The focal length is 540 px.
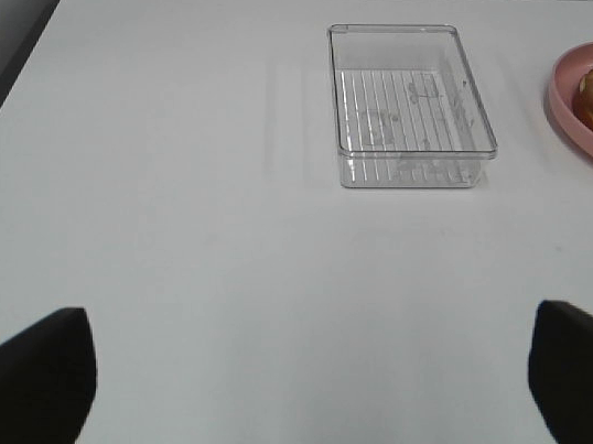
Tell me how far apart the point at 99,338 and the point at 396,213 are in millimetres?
250

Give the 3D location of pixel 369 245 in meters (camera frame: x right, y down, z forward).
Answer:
(0.060, 0.019, 0.441)

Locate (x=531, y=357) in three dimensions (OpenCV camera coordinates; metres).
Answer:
(0.052, 0.030, 0.122)

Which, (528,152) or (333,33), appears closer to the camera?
(528,152)

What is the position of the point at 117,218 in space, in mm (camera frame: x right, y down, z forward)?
(-148, -3, 455)

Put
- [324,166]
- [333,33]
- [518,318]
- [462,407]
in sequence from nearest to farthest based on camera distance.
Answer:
[462,407] < [518,318] < [324,166] < [333,33]

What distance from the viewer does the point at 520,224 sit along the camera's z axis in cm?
45.7

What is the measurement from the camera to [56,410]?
0.351 feet

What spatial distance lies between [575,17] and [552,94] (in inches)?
7.79

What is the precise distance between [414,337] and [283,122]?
250 mm

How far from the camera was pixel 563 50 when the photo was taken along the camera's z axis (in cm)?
61.7

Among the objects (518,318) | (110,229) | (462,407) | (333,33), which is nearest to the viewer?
(462,407)

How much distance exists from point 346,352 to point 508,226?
0.600 feet

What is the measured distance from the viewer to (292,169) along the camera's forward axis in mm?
494

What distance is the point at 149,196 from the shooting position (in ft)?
1.546

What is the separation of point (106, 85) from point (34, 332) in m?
0.510

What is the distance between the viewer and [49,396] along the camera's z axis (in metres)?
0.104

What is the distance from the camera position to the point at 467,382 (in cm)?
37.0

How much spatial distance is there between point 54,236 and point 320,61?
1.080 ft

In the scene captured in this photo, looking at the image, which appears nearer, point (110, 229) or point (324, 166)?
point (110, 229)

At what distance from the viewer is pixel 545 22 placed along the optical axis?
65.3cm

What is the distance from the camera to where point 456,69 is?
535mm

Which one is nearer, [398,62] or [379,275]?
[379,275]
